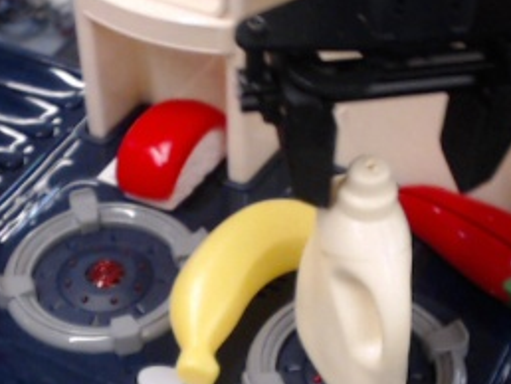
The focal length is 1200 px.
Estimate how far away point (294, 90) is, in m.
0.35
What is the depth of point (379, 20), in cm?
33.6
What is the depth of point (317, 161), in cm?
36.9
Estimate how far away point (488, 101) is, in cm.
36.7
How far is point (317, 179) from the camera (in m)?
0.38
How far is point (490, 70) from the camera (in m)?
0.36
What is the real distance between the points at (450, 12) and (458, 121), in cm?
6.4
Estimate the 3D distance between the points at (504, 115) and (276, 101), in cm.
7.1
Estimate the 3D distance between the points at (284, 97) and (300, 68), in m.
0.01
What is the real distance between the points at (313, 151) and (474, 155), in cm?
5.6
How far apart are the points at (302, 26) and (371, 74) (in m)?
0.03
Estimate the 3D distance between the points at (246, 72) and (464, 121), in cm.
7.8
